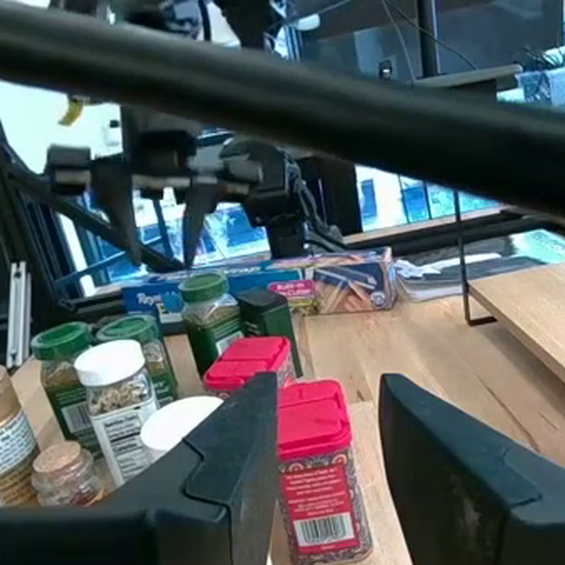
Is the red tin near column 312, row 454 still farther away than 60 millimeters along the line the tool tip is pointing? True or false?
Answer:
true
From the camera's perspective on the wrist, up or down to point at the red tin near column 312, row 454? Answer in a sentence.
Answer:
Camera frame says down.
